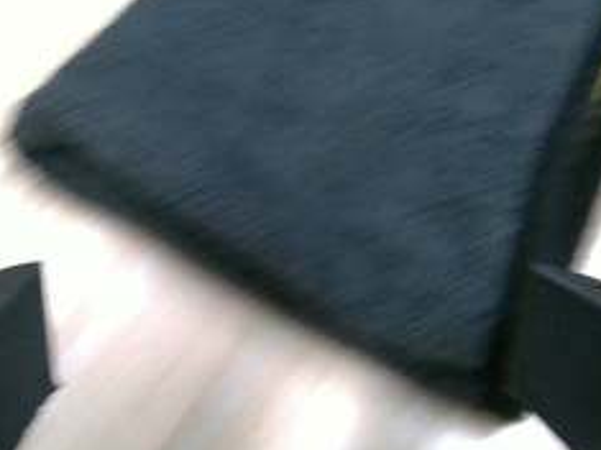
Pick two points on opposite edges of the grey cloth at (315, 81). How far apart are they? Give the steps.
True size ≈ 13.8 cm
Endpoints: (131, 6), (547, 177)
Size in pixels = √((547 - 131)² + (177 - 6)²) = 450 px
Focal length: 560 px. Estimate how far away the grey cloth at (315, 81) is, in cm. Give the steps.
Depth = focal length × true size / size in pixels = 560 × 13.8 / 450 = 17.2 cm
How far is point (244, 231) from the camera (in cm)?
14.6
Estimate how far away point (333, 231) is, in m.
0.144
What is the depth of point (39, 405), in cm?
9.3
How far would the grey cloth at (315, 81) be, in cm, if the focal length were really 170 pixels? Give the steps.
Depth = focal length × true size / size in pixels = 170 × 13.8 / 450 = 5.2 cm
